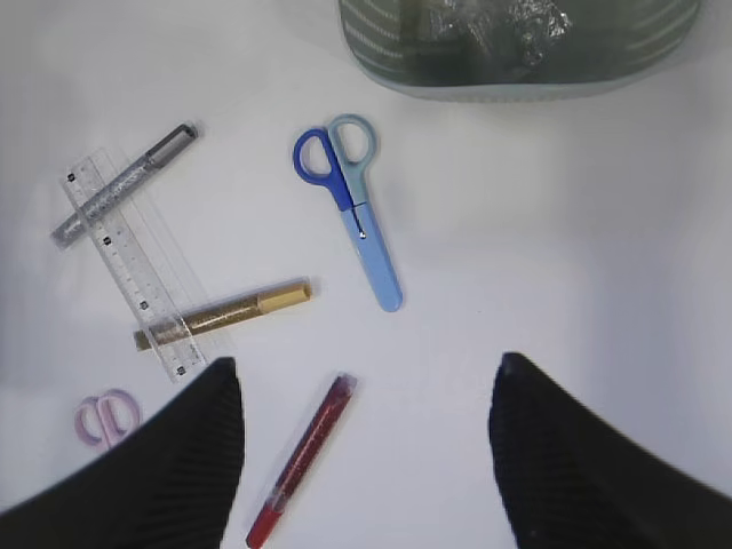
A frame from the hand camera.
the crumpled plastic sheet located at x=492, y=23 camera depth: 30.5 centimetres
depth of the surface at x=249, y=414: 38.1 centimetres
the surface at x=18, y=216 to the crumpled plastic sheet located at x=492, y=23 dist: 35.6 centimetres
range to the surface at x=18, y=216: 41.6 centimetres
the surface at x=614, y=476 ↔ the surface at x=693, y=426 distance: 28.9 centimetres
the surface at x=167, y=175 depth (from camera): 38.3 centimetres
which farther the surface at x=160, y=189 or the surface at x=693, y=426: the surface at x=160, y=189
